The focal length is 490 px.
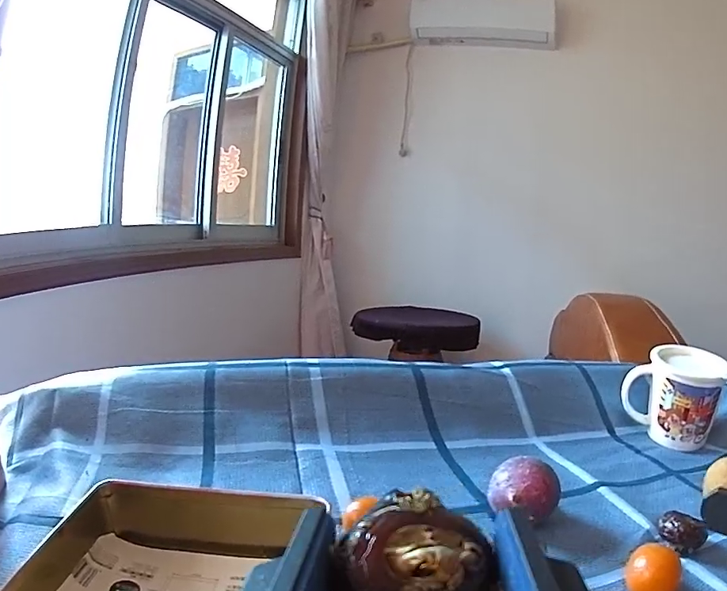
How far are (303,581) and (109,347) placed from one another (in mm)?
1463

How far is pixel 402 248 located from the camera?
2.700m

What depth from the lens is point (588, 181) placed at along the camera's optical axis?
2.356 meters

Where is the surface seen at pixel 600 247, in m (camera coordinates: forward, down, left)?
(2.365, -0.301, -1.243)

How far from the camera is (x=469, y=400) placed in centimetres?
48.0

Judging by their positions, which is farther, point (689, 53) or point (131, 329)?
point (689, 53)

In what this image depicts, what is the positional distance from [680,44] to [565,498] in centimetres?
293.5

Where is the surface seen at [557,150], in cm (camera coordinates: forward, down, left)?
(239.6, -82.7, -101.0)

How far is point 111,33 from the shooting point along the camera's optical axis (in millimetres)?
1279

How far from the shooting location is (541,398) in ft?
1.623

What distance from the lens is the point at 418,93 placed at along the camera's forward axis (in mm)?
2610

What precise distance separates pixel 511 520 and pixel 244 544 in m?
0.219

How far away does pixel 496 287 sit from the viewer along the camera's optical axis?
256.0cm

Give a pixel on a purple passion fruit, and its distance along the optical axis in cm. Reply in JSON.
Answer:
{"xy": [523, 484], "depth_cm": 29.2}

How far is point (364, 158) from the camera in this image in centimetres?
272.5

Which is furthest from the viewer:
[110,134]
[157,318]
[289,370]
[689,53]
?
[689,53]

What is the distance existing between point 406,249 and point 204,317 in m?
1.265

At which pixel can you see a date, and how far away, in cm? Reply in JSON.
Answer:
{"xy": [682, 531], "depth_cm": 24.8}

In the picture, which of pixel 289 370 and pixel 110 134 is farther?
pixel 110 134
